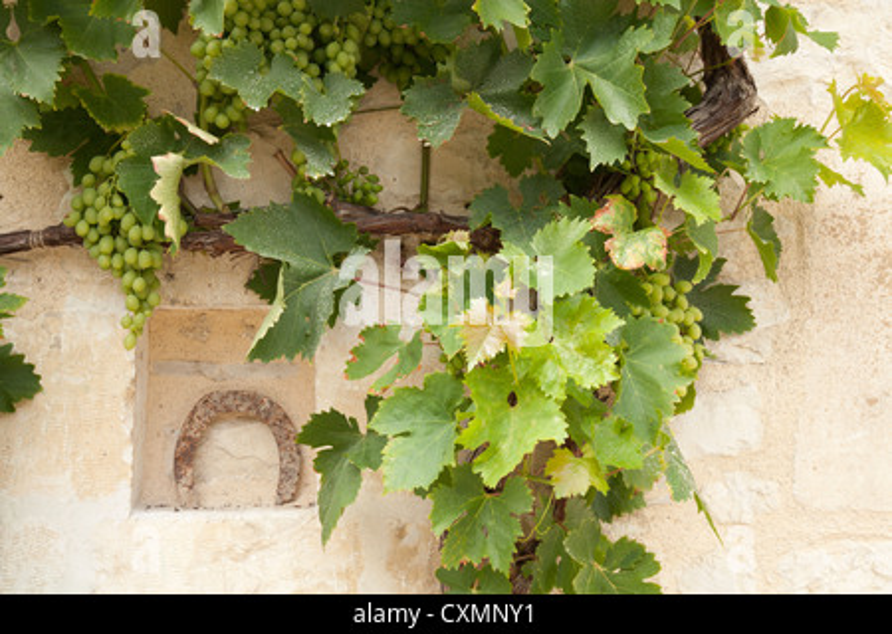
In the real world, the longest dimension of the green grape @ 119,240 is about 0.187 m.
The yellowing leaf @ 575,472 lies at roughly 1.155 m from the camera.
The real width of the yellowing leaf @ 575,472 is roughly 0.057 m.
